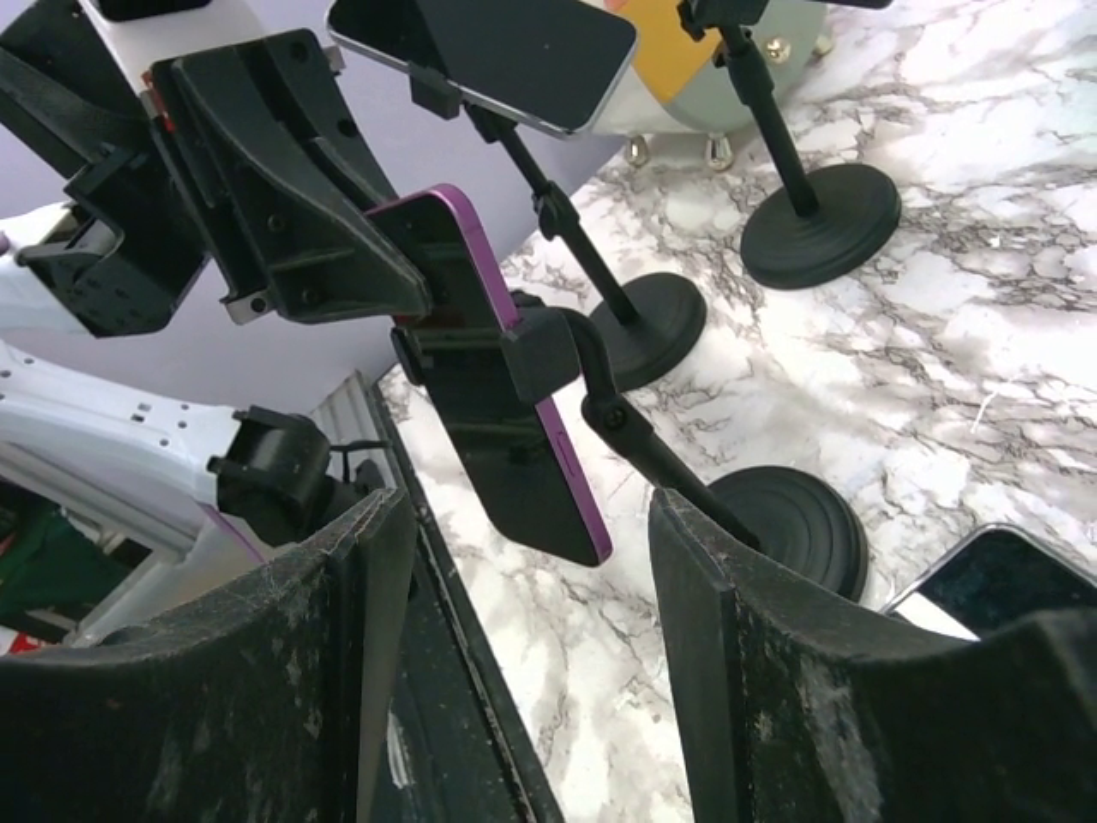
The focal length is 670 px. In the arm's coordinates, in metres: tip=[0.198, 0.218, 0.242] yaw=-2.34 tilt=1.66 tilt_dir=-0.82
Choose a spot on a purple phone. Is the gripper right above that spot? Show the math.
Purple phone: pixel (511, 444)
Where the gripper would land: (841, 787)
Gap right in the image: about -0.039 m
Gap up in the image: about 0.072 m
Image right, in the arm's axes = (cos(yaw), sin(yaw)) = (cos(-2.34), sin(-2.34)) = (-0.696, -0.718)
Image up, in the arm's axes = (-sin(yaw), cos(yaw)) = (0.718, -0.696)
Move = gap right * image right + gap up * image up = -0.039 * (-0.696, -0.718) + 0.072 * (0.718, -0.696) = (0.079, -0.022) m
Target = tip + move = (0.198, 0.218) + (0.079, -0.022) = (0.277, 0.196) m
Length of the move = sqrt(0.079^2 + (-0.022)^2) = 0.082 m
Lined up (within 0.02 m)? 0.082 >= 0.02, so no
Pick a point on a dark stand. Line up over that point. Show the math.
Dark stand: pixel (820, 227)
Where the gripper would land: (841, 787)
Gap right in the image: about 0.099 m (measured in the arm's xy plane; from this camera angle, the point appears left of the landing spot)
Gap up in the image: about 0.328 m
Image right, in the arm's axes = (cos(yaw), sin(yaw)) = (cos(-2.34), sin(-2.34)) = (-0.696, -0.718)
Image up, in the arm's axes = (-sin(yaw), cos(yaw)) = (0.718, -0.696)
Move = gap right * image right + gap up * image up = 0.099 * (-0.696, -0.718) + 0.328 * (0.718, -0.696) = (0.167, -0.299) m
Target = tip + move = (0.198, 0.218) + (0.167, -0.299) = (0.365, -0.081) m
Length of the move = sqrt(0.167^2 + (-0.299)^2) = 0.342 m
Already lined up (within 0.02 m)? 0.342 >= 0.02, so no
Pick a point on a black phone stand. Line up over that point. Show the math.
Black phone stand: pixel (648, 318)
Where the gripper would land: (841, 787)
Gap right in the image: about -0.038 m
Gap up in the image: about 0.331 m
Image right, in the arm's axes = (cos(yaw), sin(yaw)) = (cos(-2.34), sin(-2.34)) = (-0.696, -0.718)
Image up, in the arm's axes = (-sin(yaw), cos(yaw)) = (0.718, -0.696)
Move = gap right * image right + gap up * image up = -0.038 * (-0.696, -0.718) + 0.331 * (0.718, -0.696) = (0.264, -0.203) m
Target = tip + move = (0.198, 0.218) + (0.264, -0.203) = (0.462, 0.015) m
Length of the move = sqrt(0.264^2 + (-0.203)^2) = 0.333 m
Already lined up (within 0.02 m)? 0.333 >= 0.02, so no
